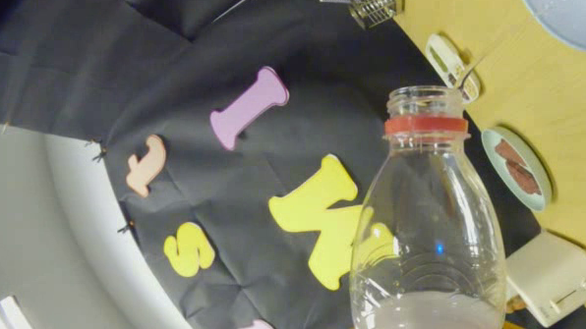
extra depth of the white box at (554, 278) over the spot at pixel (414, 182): 28.6 centimetres
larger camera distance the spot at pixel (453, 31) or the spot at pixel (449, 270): The spot at pixel (453, 31)
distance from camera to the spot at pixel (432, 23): 47.6 centimetres
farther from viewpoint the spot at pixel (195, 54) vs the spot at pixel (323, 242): The spot at pixel (195, 54)
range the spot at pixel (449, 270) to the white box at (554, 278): 53.7 centimetres
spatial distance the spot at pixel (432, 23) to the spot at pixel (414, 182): 51.6 centimetres
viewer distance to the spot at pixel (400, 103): 10.9 centimetres
